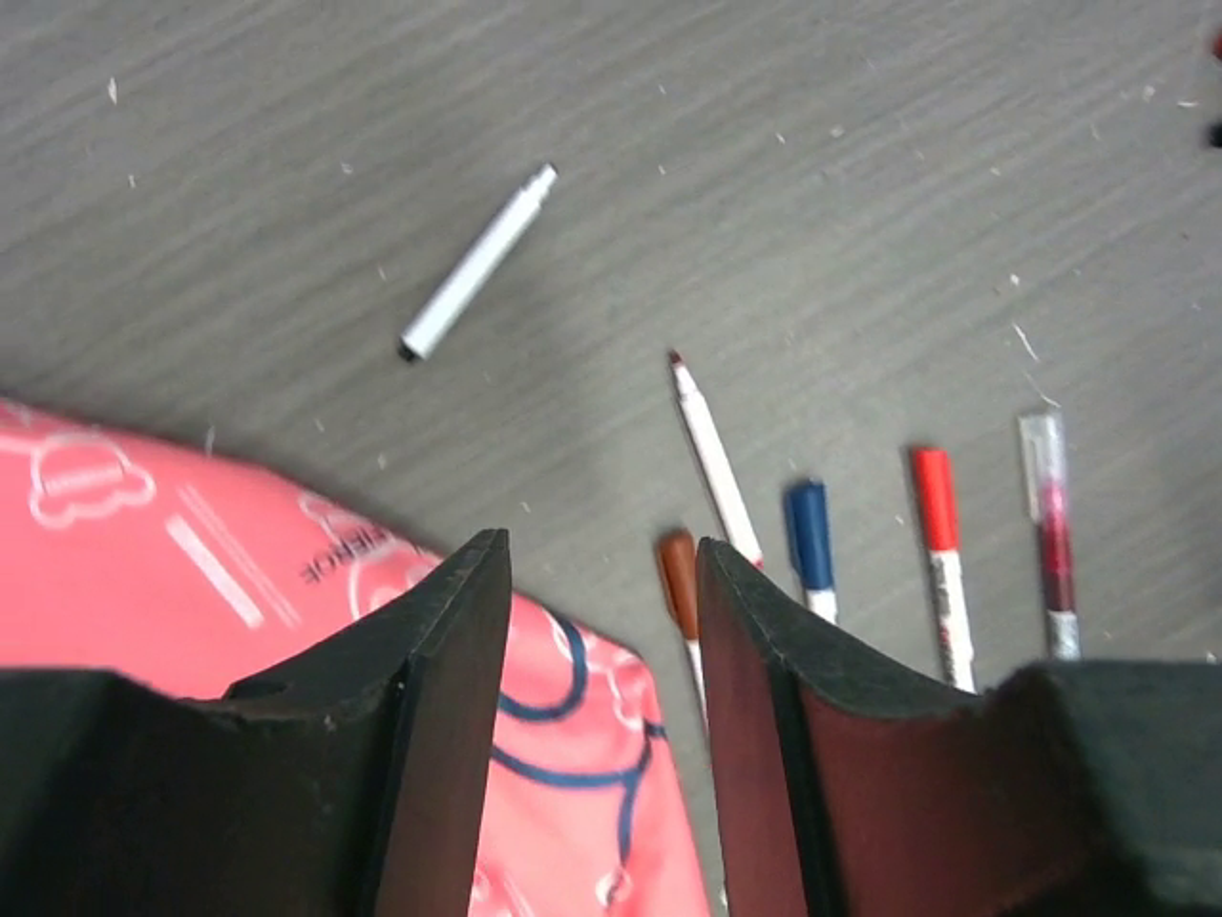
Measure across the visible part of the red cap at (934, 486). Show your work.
Real size ≈ 3.9 cm
Opposite edges: (929, 450), (943, 548)
Apparent size = √((943 − 929)² + (548 − 450)²) = 99 px
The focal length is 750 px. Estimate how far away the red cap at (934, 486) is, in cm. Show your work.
Distance = focal length × real size ÷ apparent size = 750 × 3.9 ÷ 99 = 29.5 cm
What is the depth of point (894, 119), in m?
0.275
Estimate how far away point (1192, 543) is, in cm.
31.6
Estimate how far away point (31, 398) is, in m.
0.251
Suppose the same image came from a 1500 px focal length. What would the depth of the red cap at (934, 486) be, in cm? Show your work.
Distance = focal length × real size ÷ apparent size = 1500 × 3.9 ÷ 99 = 59.1 cm
